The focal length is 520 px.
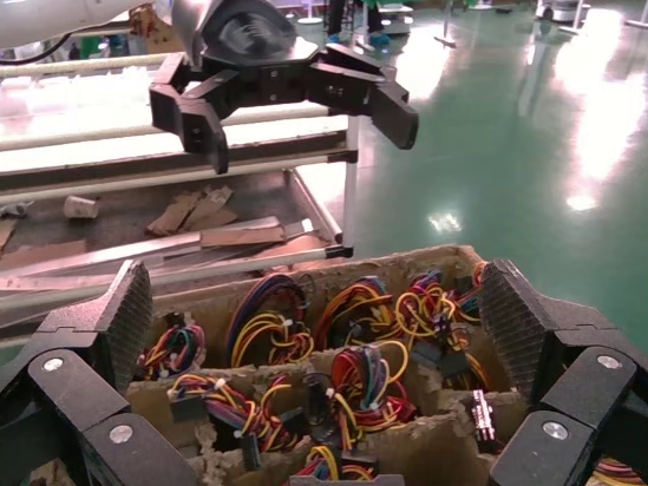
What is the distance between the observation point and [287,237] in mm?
1429

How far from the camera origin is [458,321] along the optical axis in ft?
1.510

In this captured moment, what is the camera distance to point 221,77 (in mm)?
304

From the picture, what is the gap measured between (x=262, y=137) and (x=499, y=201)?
5.020 ft

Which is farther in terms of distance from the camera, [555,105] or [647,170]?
[555,105]

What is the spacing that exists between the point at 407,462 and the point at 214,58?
0.298 m

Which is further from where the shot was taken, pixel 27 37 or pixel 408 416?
pixel 27 37

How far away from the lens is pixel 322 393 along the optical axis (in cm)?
37.5

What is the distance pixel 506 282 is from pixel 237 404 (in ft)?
0.886

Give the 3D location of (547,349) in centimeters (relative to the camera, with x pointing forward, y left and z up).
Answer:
(11.8, -4.9, -2.4)

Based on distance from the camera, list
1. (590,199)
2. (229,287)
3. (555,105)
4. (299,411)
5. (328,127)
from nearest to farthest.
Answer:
(299,411) → (229,287) → (328,127) → (590,199) → (555,105)

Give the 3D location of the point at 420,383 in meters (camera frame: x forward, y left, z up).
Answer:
(0.421, -0.077, -0.113)

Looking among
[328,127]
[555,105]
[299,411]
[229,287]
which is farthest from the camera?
[555,105]

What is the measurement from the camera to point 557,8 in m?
5.071

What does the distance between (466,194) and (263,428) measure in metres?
2.196

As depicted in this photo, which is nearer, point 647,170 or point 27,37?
point 27,37

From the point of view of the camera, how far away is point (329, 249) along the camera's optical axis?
54.42 inches

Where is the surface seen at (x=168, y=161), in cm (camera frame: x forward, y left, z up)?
(106.2, 32.9, 17.3)

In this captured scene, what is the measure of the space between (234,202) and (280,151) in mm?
540

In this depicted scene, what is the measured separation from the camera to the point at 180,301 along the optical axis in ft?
1.522

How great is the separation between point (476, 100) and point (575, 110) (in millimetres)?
581

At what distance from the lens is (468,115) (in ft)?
10.546

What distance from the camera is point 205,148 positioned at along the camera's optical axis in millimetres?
260
